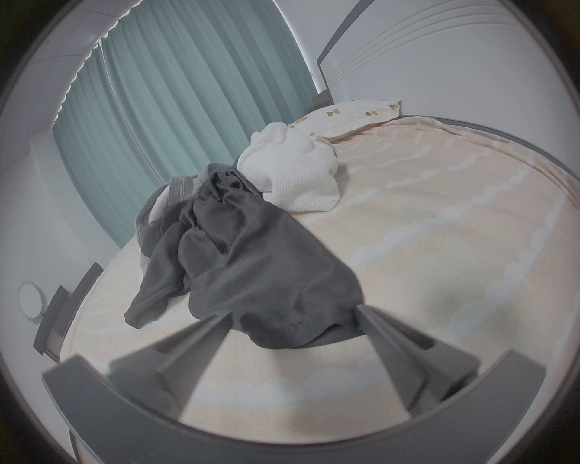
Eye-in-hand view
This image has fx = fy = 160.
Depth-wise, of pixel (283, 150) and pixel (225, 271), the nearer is pixel (225, 271).
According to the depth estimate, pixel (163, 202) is 0.226 meters from the camera.
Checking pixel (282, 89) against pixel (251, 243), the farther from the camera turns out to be pixel (282, 89).
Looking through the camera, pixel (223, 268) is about 0.150 meters away.
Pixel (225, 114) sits 1.082 meters from the camera.
